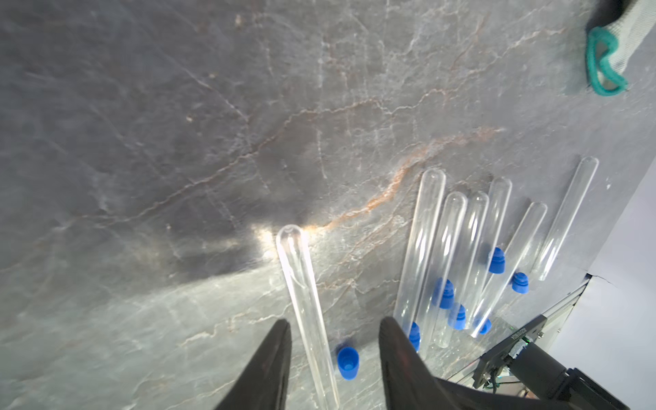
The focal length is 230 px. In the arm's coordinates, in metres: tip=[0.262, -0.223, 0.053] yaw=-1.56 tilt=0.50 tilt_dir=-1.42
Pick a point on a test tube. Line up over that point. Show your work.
Test tube: pixel (292, 238)
Going straight down, the gripper lands at: (299, 278)
Offset right in the picture ≈ -0.002 m
Offset up in the picture ≈ 0.024 m
Picture right, in the arm's axes = (cos(yaw), sin(yaw)) = (cos(-1.56), sin(-1.56)) = (0.011, -1.000)
Picture up, in the arm's axes = (-sin(yaw), cos(yaw)) = (1.000, 0.011)
Move = offset right × picture right + offset up × picture up = -0.002 × (0.011, -1.000) + 0.024 × (1.000, 0.011) = (0.024, 0.002) m
New position = tip + move = (0.262, -0.223) + (0.024, 0.002) = (0.286, -0.221) m
Length of the move = √(0.024² + 0.002²) = 0.024 m
Lined up to begin with (within 0.02 m)? 0.024 ≥ 0.02, so no
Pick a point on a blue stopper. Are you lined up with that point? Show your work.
Blue stopper: pixel (347, 356)
Going straight down, the gripper lands at: (299, 278)
Offset right in the picture ≈ 0.029 m
Offset up in the picture ≈ -0.073 m
Picture right, in the arm's axes = (cos(yaw), sin(yaw)) = (cos(-1.56), sin(-1.56)) = (0.011, -1.000)
Picture up, in the arm's axes = (-sin(yaw), cos(yaw)) = (1.000, 0.011)
Move = offset right × picture right + offset up × picture up = 0.029 × (0.011, -1.000) + (-0.073) × (1.000, 0.011) = (-0.073, -0.030) m
New position = tip + move = (0.262, -0.223) + (-0.073, -0.030) = (0.189, -0.253) m
Length of the move = √((-0.073)² + (-0.030)²) = 0.079 m
Lined up (within 0.02 m)? 0.079 ≥ 0.02, so no
